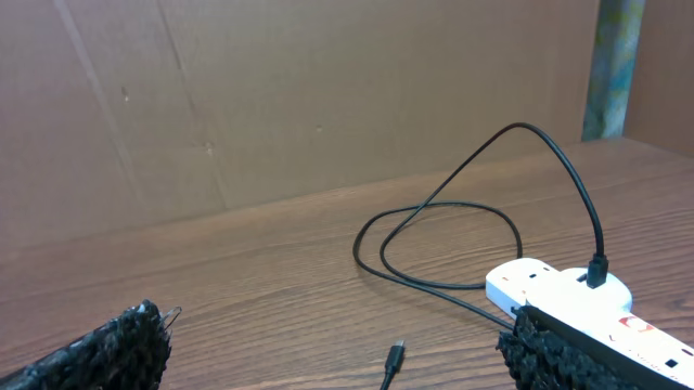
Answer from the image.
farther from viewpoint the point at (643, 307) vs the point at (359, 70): The point at (359, 70)
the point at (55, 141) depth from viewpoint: 57 centimeters
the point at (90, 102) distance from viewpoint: 56 centimeters
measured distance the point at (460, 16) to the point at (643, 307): 46 centimeters
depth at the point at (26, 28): 51 centimeters
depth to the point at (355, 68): 57 centimeters
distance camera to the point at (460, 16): 55 centimeters
